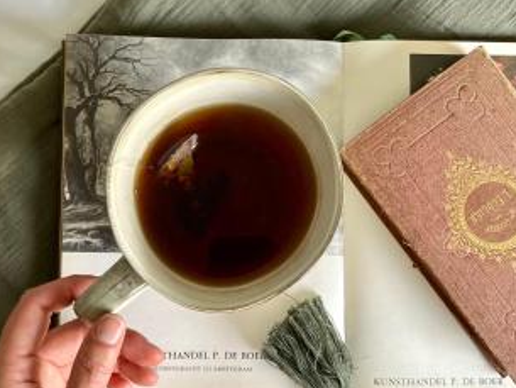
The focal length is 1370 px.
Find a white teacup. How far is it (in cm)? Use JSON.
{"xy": [129, 221], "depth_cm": 54.3}
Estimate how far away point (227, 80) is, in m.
0.547
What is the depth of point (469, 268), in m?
0.623
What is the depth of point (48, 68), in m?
0.634
